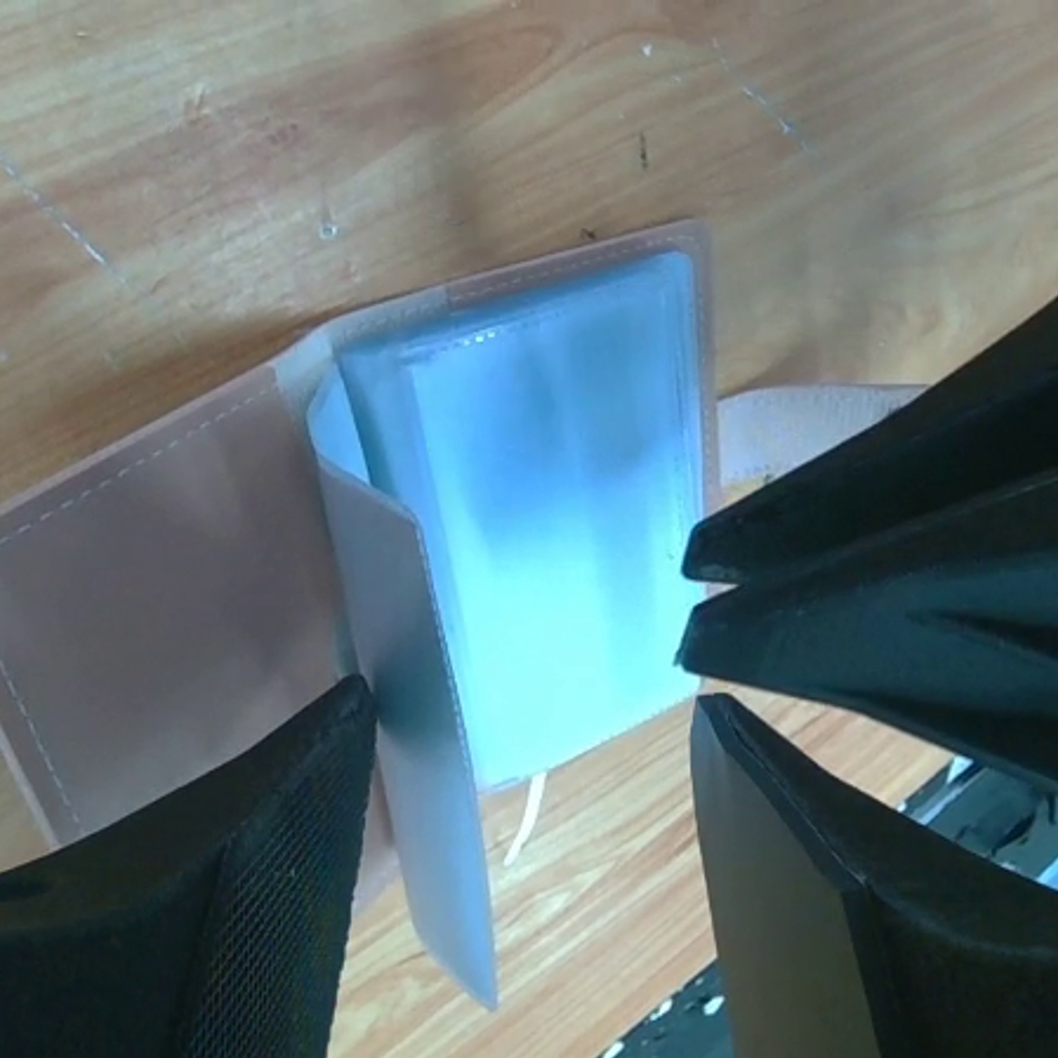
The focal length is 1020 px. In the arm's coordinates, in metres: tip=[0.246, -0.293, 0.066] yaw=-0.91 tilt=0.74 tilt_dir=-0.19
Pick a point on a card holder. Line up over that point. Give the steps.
Card holder: pixel (406, 517)
Going straight down, the gripper lands at: (367, 570)
Offset right in the picture ≈ -0.013 m (measured in the arm's xy plane; from this camera angle, the point appears right of the landing spot)
Offset up in the picture ≈ 0.026 m
Picture right, in the arm's axes = (cos(yaw), sin(yaw)) = (cos(-0.91), sin(-0.91)) = (0.614, -0.790)
Picture up, in the arm's axes = (-sin(yaw), cos(yaw)) = (0.790, 0.614)
Move = offset right × picture right + offset up × picture up = -0.013 × (0.614, -0.790) + 0.026 × (0.790, 0.614) = (0.013, 0.026) m
Goal = tip + move = (0.246, -0.293) + (0.013, 0.026) = (0.259, -0.267) m
Distance to move = √(0.013² + 0.026²) = 0.029 m
Lined up before the move (within 0.02 m)? 0.029 ≥ 0.02, so no
